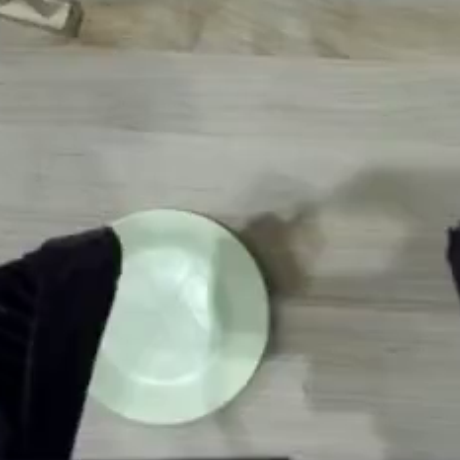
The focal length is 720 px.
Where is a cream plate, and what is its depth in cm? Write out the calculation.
Position in the image: (188, 320)
Edges: (170, 422), (200, 215)
Apparent span = sqrt((200 - 170)^2 + (422 - 215)^2) = 209 px
Actual span: about 11.2 cm
Distance from the camera = focal length * actual span / apparent span = 720 * 11.2 / 209 = 38.6 cm
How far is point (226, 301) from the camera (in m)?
0.39
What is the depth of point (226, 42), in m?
0.40
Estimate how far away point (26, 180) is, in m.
0.41
